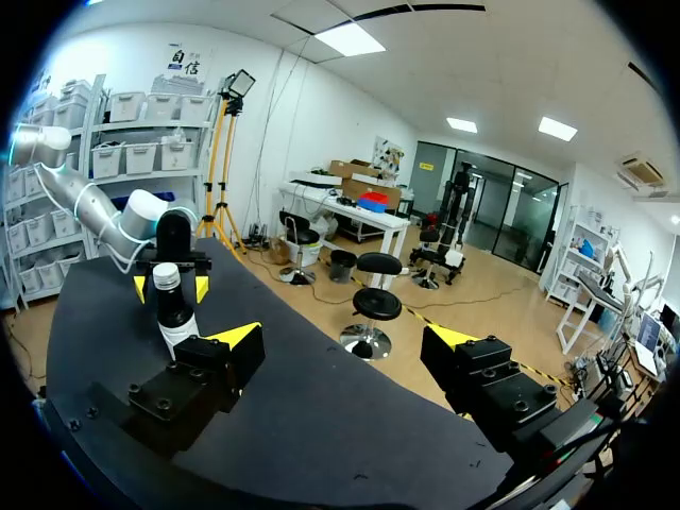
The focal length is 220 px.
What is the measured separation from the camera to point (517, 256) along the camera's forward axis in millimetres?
3803

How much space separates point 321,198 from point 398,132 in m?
3.129

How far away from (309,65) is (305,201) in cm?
188.7

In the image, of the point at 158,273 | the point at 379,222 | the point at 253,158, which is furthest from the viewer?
the point at 253,158

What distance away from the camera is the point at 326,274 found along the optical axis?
2272 mm

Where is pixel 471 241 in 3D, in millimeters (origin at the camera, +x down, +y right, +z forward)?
(-314, 2839, 4526)

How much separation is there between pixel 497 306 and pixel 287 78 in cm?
371.9

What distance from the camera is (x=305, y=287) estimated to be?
1.994 meters

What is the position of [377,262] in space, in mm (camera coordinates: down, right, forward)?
(47, 200, 1415)

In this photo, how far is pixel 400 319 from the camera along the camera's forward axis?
178.8 cm

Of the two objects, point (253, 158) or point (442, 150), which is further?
point (442, 150)

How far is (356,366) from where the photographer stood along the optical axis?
1.274 ft

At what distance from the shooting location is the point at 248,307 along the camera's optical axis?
0.490 metres

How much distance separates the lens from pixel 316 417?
0.894ft

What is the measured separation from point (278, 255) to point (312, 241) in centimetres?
52.4

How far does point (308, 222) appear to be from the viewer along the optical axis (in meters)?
1.729

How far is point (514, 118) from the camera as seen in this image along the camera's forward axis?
2016mm

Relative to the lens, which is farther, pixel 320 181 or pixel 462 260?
pixel 462 260

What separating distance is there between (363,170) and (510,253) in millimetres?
3596

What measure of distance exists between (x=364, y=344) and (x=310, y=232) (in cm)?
104.8

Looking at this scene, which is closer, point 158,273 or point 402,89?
point 158,273

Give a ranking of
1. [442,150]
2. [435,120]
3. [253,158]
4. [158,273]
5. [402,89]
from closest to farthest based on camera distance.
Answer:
[158,273] < [253,158] < [402,89] < [435,120] < [442,150]

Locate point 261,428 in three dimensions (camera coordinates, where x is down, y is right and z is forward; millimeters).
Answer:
(249, -121, 233)
